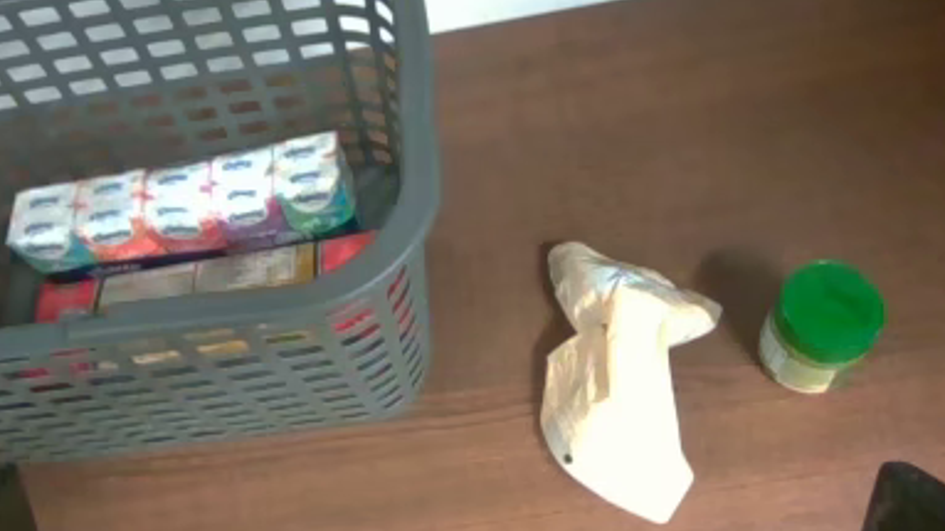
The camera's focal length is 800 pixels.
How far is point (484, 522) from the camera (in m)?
0.558
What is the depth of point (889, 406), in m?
0.567
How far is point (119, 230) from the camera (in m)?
0.622
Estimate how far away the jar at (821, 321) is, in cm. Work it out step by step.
Real size: about 9.3 cm
Opposite edges: (770, 373), (864, 279)
Apparent size = sqrt((864 - 770)^2 + (373 - 279)^2) = 133 px
Depth = focal length * real size / apparent size = 800 * 9.3 / 133 = 55.9 cm
